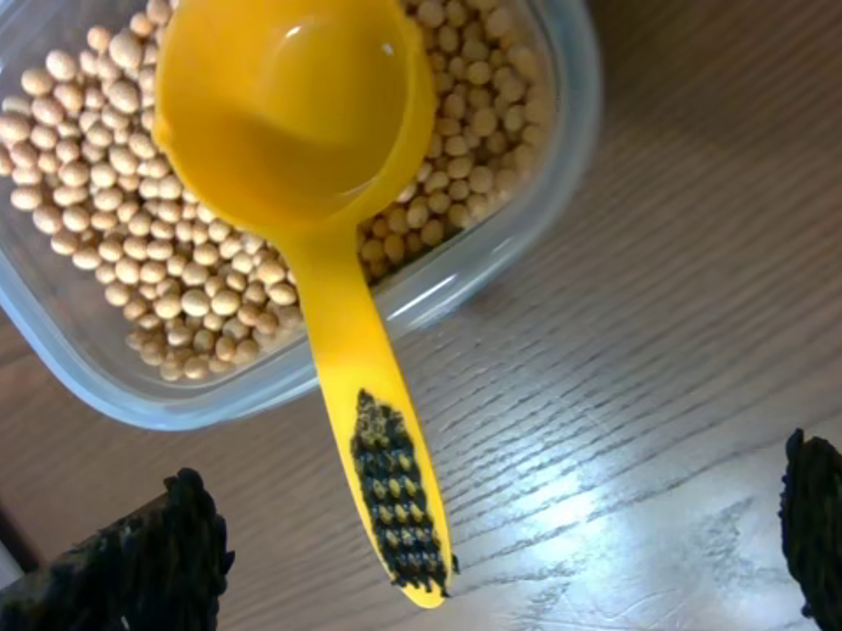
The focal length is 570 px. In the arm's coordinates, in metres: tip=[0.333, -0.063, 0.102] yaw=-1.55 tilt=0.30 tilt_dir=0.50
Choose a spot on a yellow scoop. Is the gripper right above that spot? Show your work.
Yellow scoop: pixel (299, 104)
Going straight down, the gripper lands at: (529, 358)
Error right in the image ≈ -0.057 m
Error up in the image ≈ 0.078 m
Image right, in the arm's axes = (cos(yaw), sin(yaw)) = (cos(-1.55), sin(-1.55)) = (0.021, -1.000)
Image up, in the arm's axes = (-sin(yaw), cos(yaw)) = (1.000, 0.021)
Move = error right × image right + error up × image up = -0.057 × (0.021, -1.000) + 0.078 × (1.000, 0.021) = (0.077, 0.059) m
New position = tip + move = (0.333, -0.063) + (0.077, 0.059) = (0.410, -0.004) m
Length of the move = √(0.077² + 0.059²) = 0.097 m
Lined up (within 0.02 m)? 0.097 ≥ 0.02, so no
